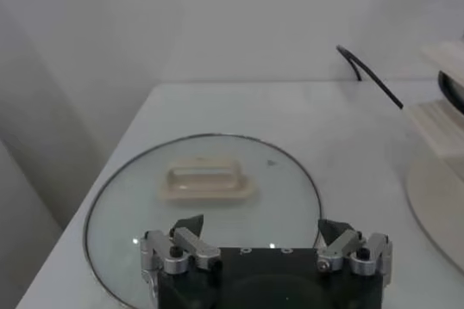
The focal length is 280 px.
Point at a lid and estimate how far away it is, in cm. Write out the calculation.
Position in the image: (224, 176)
Edge pixels: (86, 255), (303, 168)
Apparent span = √((303 − 86)² + (255 − 168)²) = 234 px
Real span ≈ 27.3 cm
Depth = focal length × real span ÷ apparent span = 280 × 27.3 ÷ 234 = 32.7 cm
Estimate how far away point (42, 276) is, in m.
0.278
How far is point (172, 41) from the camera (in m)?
0.559
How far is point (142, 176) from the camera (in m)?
0.378
